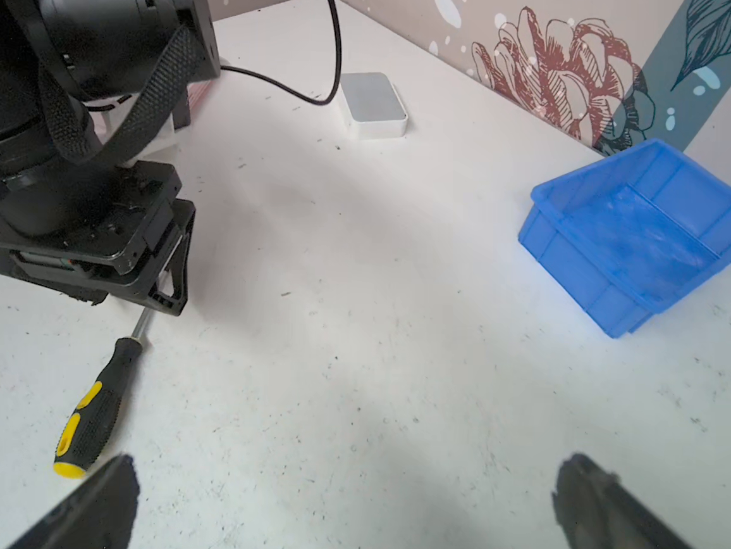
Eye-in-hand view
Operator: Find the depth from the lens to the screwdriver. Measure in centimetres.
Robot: The camera is separated from the screwdriver by 26.9cm.
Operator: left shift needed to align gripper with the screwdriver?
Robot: yes
